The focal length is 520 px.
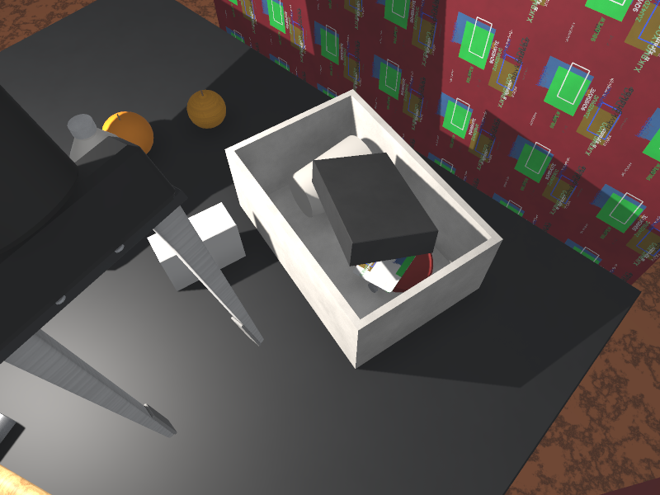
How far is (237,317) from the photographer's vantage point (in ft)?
1.006

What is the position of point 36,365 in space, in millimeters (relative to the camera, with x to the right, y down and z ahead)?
(-137, 55, 241)

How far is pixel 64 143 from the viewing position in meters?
0.840

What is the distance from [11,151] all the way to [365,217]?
41.1cm

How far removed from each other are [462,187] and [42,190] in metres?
0.657

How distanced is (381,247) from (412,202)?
7.8 cm

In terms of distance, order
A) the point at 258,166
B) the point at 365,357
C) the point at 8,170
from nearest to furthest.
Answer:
the point at 8,170 → the point at 365,357 → the point at 258,166

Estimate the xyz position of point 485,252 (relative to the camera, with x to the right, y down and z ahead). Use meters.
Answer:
(0.176, 0.005, 0.584)

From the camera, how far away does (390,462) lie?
57.6 cm

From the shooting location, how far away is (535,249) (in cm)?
71.9

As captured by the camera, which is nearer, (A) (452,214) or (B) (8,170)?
(B) (8,170)

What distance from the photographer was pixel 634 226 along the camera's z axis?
842mm

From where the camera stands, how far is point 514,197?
992mm

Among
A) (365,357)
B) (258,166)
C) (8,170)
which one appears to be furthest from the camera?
(258,166)

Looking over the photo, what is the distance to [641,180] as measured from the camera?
0.778 m

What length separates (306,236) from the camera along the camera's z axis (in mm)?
733

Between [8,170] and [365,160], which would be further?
[365,160]

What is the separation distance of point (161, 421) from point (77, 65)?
0.858 metres

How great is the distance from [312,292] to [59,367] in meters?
0.399

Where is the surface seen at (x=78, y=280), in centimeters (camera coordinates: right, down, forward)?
(-11.4, 1.5, 23.5)

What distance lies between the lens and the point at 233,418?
0.604 metres

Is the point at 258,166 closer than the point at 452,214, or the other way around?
the point at 452,214

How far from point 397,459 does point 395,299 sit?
184 millimetres
